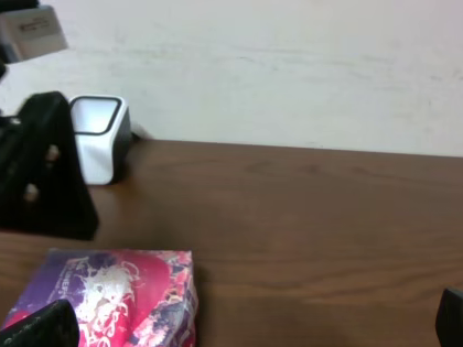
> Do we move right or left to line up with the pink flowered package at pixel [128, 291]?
Left.
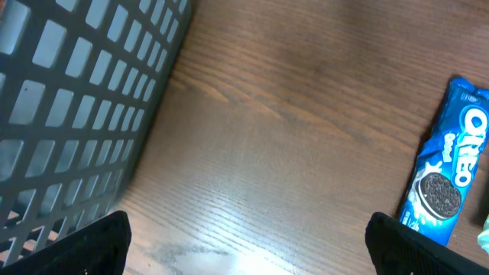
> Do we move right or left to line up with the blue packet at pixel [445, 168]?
Right.
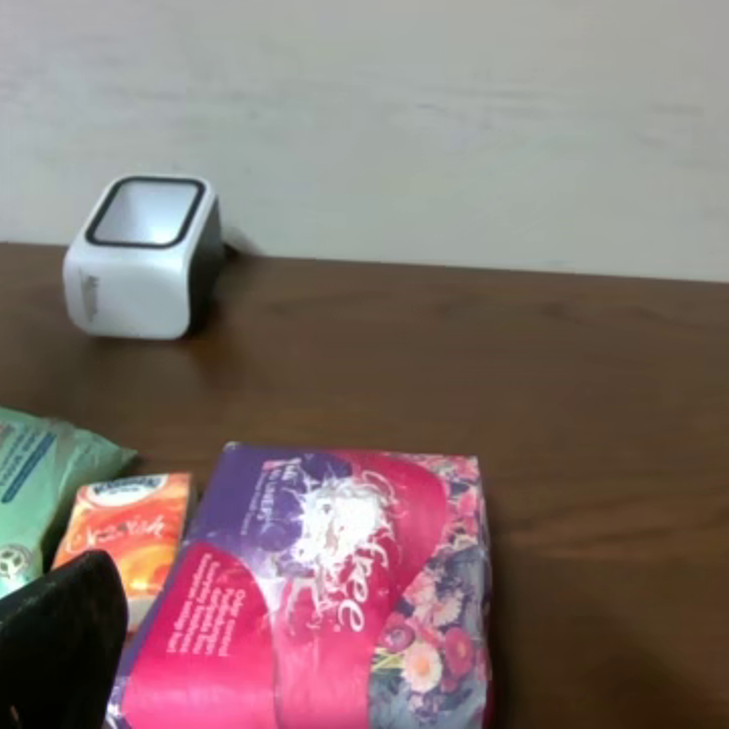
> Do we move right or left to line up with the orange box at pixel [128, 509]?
Left.
